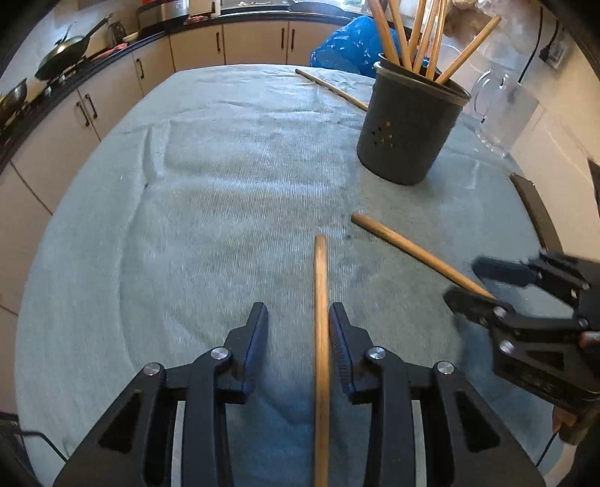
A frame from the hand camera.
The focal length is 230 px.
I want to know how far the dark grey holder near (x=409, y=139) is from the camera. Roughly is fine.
Approx. 0.15 metres.
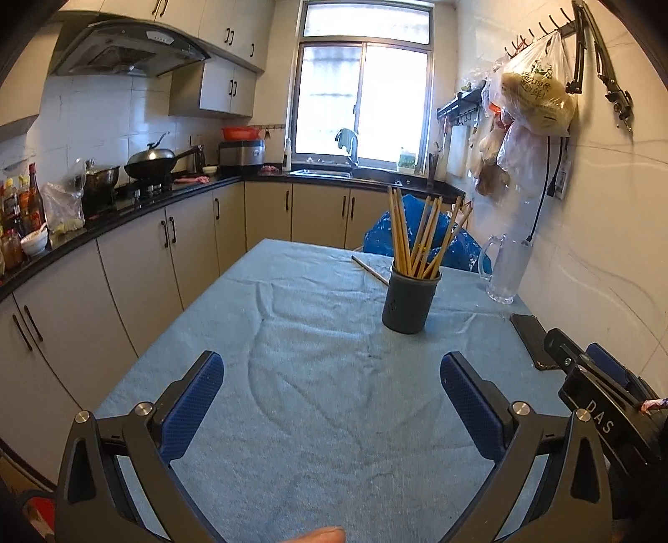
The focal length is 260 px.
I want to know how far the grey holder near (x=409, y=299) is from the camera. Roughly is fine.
Approx. 0.37 metres.
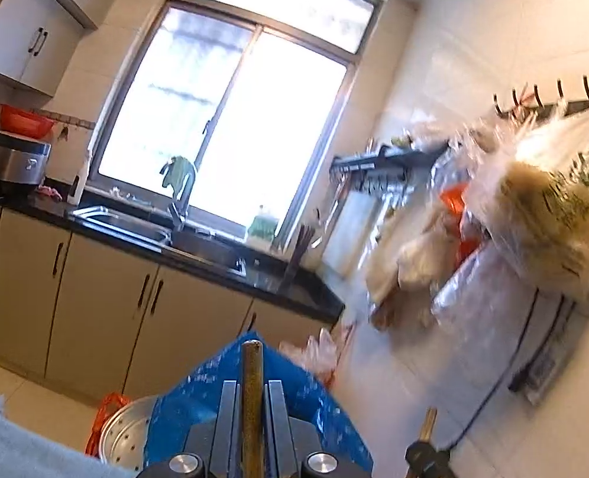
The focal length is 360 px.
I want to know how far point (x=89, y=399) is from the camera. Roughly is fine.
Approx. 1.26 metres.
